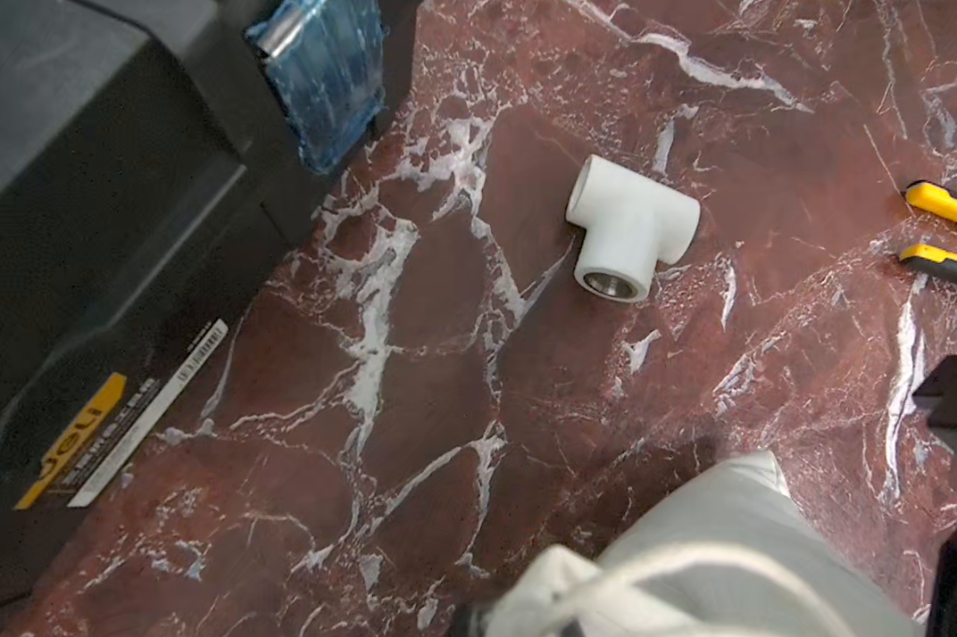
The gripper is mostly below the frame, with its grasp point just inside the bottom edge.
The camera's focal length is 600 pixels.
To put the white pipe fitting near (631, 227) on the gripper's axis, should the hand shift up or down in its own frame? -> It's down in the gripper's frame.
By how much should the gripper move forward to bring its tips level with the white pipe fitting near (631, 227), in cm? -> About 21.4cm, forward only.
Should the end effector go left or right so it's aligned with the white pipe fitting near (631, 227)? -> Confirmed: right.
